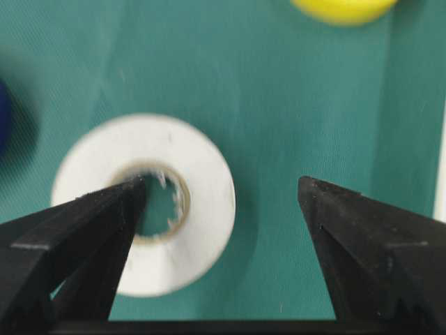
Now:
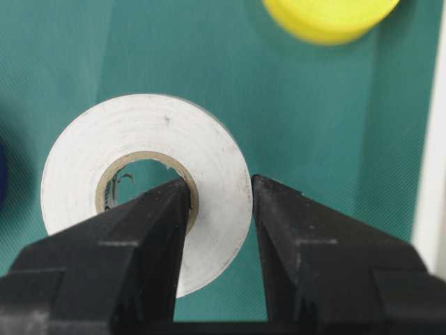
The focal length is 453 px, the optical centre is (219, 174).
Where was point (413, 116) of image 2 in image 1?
[425, 99]
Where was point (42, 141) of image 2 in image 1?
[49, 93]
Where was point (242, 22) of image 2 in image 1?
out of view
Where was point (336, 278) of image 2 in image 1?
on the gripper
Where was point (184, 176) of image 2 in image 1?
moved
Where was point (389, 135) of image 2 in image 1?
[401, 116]
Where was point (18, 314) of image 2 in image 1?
on the gripper
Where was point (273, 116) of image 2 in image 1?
[284, 87]
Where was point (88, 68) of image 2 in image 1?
[102, 26]
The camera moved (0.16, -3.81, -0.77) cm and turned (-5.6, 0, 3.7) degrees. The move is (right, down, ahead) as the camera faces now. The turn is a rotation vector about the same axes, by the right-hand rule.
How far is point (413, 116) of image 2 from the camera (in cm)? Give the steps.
Same point in image 1: (425, 99)
Lens distortion: small
Corrected for the turn = (425, 99) rotated by (5.6, 0, -3.7) degrees = (423, 39)
Shift in y = 39 - 116 = -77 px
Pixels from centre = 39 - 174 = -135 px
Depth = (focal length * move down - pixels from centre * move ahead) / shift = (453 * (-3.81) - (-135) * (-0.77)) / (-77) = (-1725.93 - 103.95) / (-77) = -1829.88 / (-77) = 23.8 cm
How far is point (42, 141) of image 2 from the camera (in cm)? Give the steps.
Same point in image 1: (49, 93)
Lens distortion: small
Corrected for the turn = (49, 93) rotated by (5.6, 0, -3.7) degrees = (39, 58)
Shift in y = 58 - 141 = -83 px
Pixels from centre = 58 - 174 = -116 px
Depth = (focal length * move down - pixels from centre * move ahead) / shift = (453 * (-3.81) - (-116) * (-0.77)) / (-83) = (-1725.93 - 89.32) / (-83) = -1815.25 / (-83) = 21.9 cm
